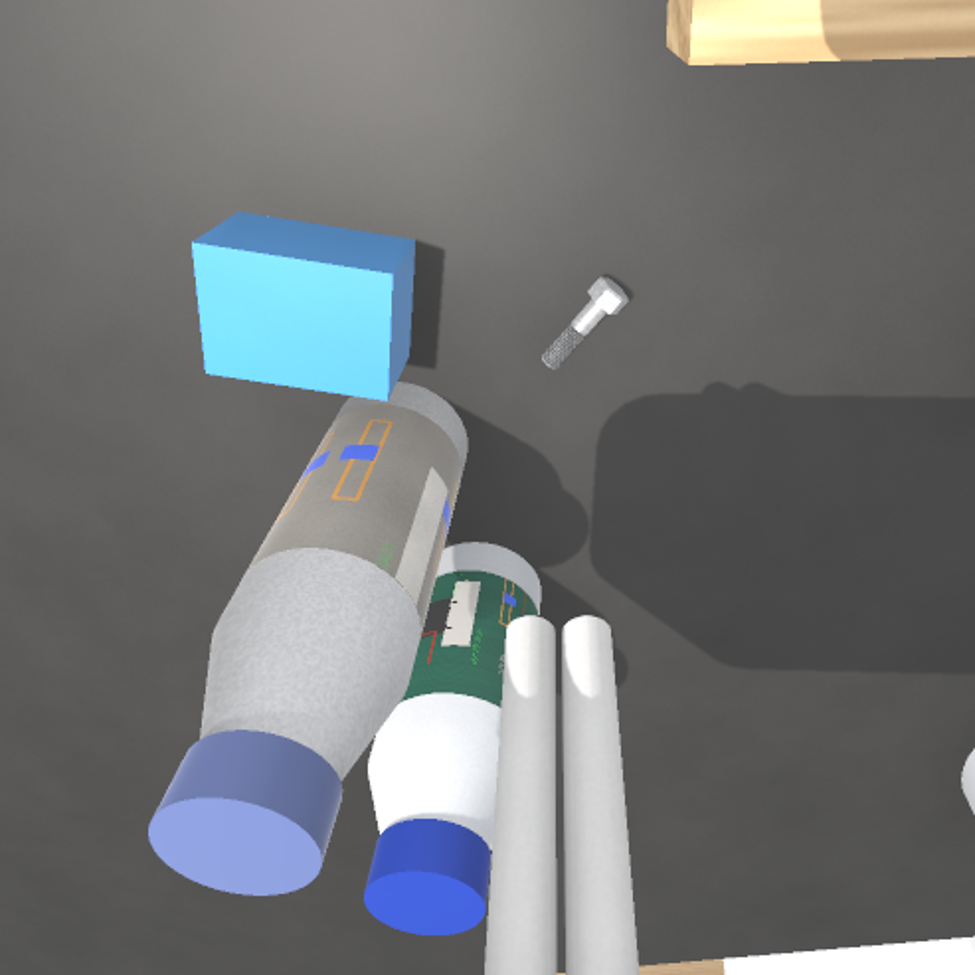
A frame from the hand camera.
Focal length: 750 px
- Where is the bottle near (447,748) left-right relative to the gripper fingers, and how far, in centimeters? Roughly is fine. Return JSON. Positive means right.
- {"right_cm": -3}
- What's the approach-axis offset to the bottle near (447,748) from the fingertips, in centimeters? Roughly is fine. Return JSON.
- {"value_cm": 3}
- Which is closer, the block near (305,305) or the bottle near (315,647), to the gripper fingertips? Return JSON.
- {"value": "bottle"}
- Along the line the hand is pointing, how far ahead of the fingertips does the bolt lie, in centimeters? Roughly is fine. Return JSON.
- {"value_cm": 11}
